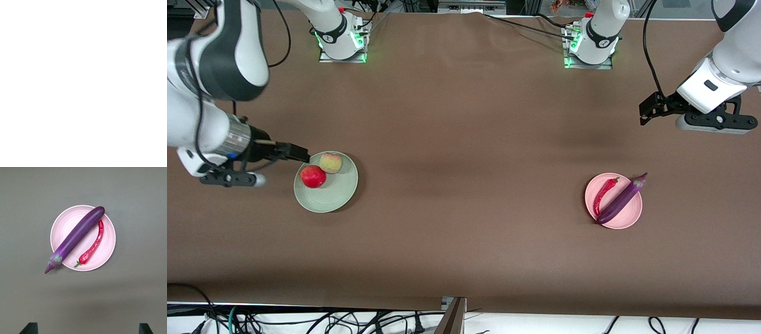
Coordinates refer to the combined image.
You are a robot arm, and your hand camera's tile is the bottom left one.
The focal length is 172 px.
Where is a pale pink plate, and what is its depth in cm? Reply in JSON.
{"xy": [68, 225], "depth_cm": 52.9}
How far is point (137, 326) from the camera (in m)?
0.559
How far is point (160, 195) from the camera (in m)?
0.517
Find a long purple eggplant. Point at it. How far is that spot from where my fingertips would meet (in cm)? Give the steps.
Where the fingertips would meet: at (89, 326), depth ≈ 16.4 cm
Long purple eggplant: at (78, 236), depth ≈ 47.1 cm
Ahead = object depth − fingertip depth = 47.1 − 16.4 = 30.7 cm
Right of the fingertips ≈ -4.8 cm
Down from the fingertips ≈ -13.4 cm
Distance = √(ahead² + right² + down²) = √(30.7² + (-4.8)² + (-13.4)²) = 33.8 cm
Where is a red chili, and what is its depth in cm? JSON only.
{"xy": [93, 245], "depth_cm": 51.7}
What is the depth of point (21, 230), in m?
0.538
